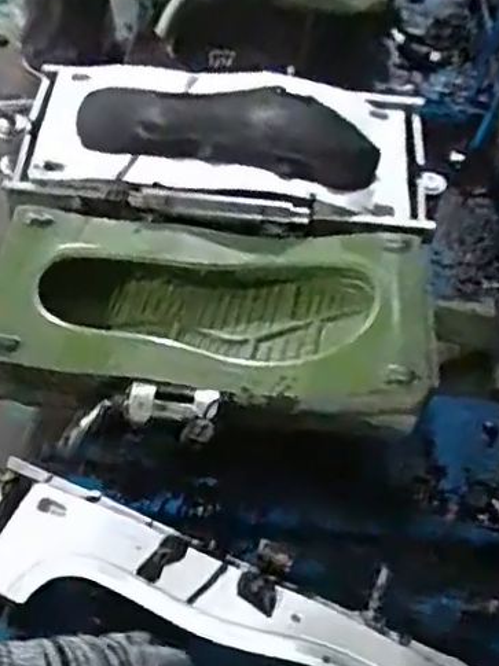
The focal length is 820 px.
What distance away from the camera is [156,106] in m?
0.844

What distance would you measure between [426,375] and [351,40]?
2.224 ft

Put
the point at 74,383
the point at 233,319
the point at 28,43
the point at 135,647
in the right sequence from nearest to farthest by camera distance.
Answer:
the point at 135,647
the point at 74,383
the point at 233,319
the point at 28,43

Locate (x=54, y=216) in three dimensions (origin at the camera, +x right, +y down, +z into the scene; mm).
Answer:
(-180, -107, 758)

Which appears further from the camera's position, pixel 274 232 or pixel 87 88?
pixel 87 88

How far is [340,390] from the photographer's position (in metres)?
0.652

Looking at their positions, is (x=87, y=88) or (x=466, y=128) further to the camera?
(x=466, y=128)

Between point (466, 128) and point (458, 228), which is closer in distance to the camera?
point (458, 228)

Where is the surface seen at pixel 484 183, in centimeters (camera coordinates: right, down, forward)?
(29.2, -18.5, 107.0)

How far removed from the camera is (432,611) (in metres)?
0.743

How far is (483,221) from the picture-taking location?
1029 mm

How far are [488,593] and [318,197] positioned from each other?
396 mm

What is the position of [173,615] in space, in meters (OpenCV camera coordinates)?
(-0.050, 0.187, 0.524)

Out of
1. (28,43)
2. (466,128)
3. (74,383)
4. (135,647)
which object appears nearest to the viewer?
(135,647)

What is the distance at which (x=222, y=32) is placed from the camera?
1.123 meters

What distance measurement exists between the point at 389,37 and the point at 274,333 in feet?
2.131

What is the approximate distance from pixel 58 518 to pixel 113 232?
0.293 m

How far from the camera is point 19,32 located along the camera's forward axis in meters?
2.313

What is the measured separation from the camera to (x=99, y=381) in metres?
0.652

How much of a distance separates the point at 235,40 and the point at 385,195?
433 mm

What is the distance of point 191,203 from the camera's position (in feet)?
2.524

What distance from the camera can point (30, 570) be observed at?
536mm

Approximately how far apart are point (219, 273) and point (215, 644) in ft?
1.138
